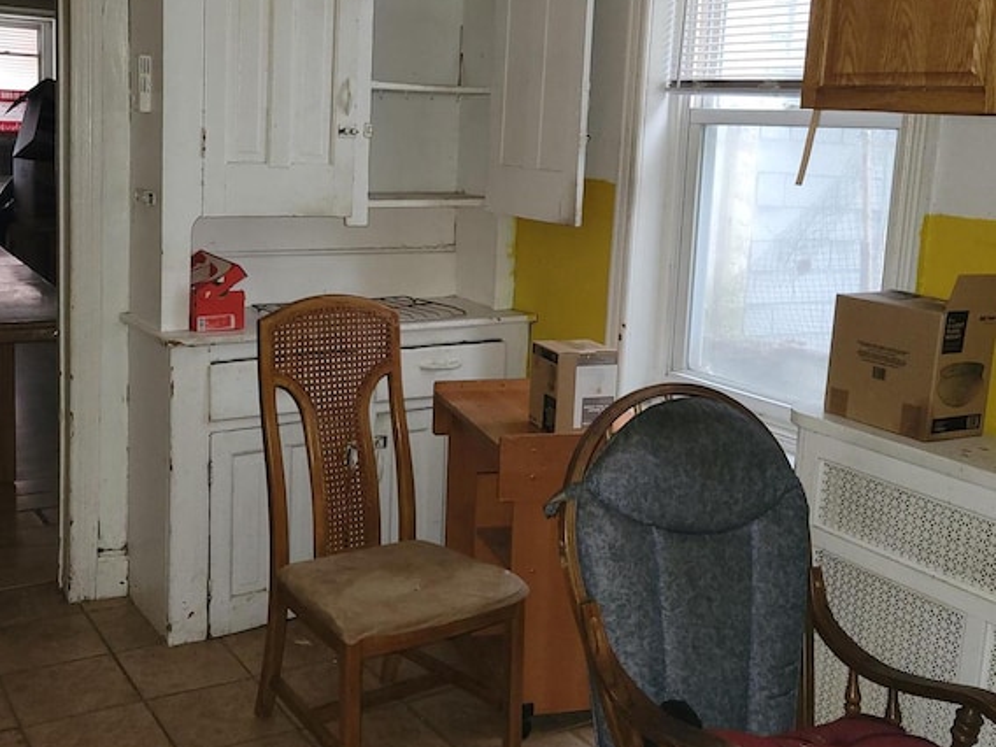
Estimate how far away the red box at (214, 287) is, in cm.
346.9
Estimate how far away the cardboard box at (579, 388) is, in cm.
294.5
